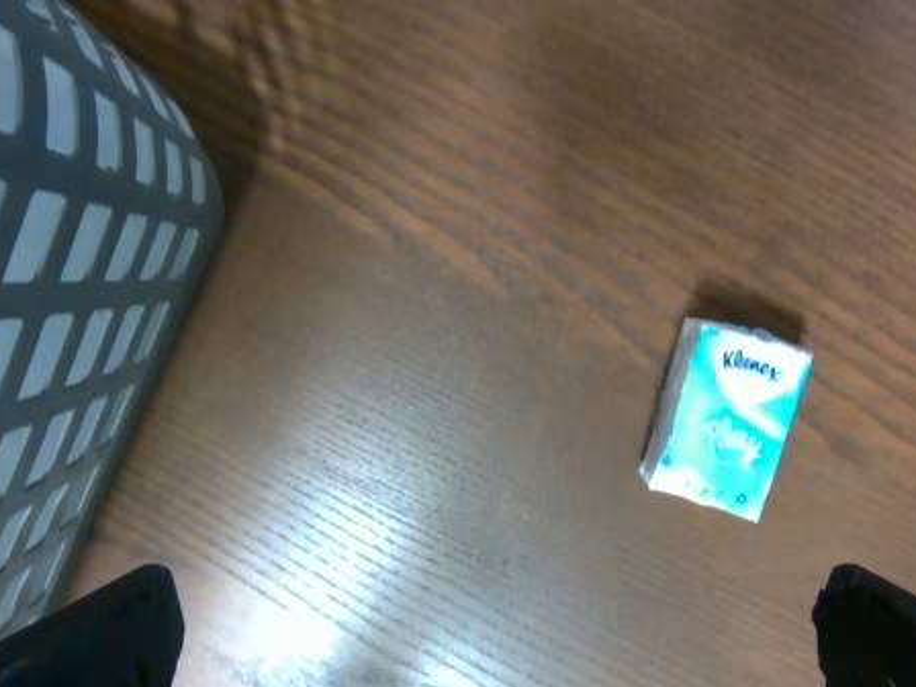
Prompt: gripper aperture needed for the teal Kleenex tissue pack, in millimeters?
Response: The teal Kleenex tissue pack is roughly 52 millimetres across.

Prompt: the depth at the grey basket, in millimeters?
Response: The z-distance from the camera to the grey basket is 153 millimetres.

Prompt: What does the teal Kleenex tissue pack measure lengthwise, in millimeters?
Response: The physical length of the teal Kleenex tissue pack comes to roughly 74 millimetres.

